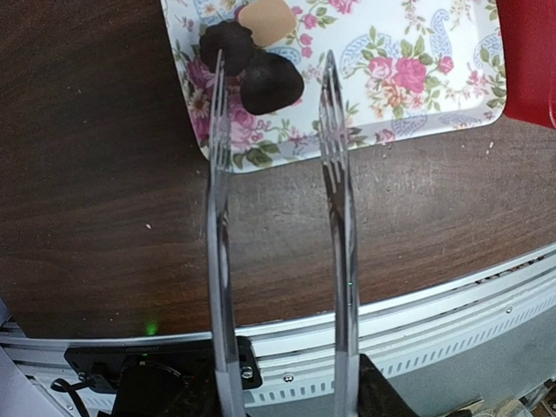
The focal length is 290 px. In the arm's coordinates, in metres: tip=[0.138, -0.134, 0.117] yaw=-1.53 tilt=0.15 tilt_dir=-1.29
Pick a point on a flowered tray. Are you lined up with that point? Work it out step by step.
Flowered tray: at (421, 61)
Spot straight below the gripper: (264, 232)
Offset right in the image ≈ 0.102 m
Offset up in the image ≈ 0.118 m
Image right, in the arm's axes = (cos(yaw), sin(yaw)) = (cos(-1.53), sin(-1.53)) = (0.041, -0.999)
Image up, in the arm's axes = (-sin(yaw), cos(yaw)) = (0.999, 0.041)
Move = offset right · image right + offset up · image up = 0.102 · (0.041, -0.999) + 0.118 · (0.999, 0.041) = (0.122, -0.097) m
New position = tip + move = (0.138, -0.134) + (0.122, -0.097) = (0.260, -0.231) m
Distance to move = √(0.122² + (-0.097)²) = 0.156 m
Lined up (within 0.02 m)? 0.156 ≥ 0.02, so no
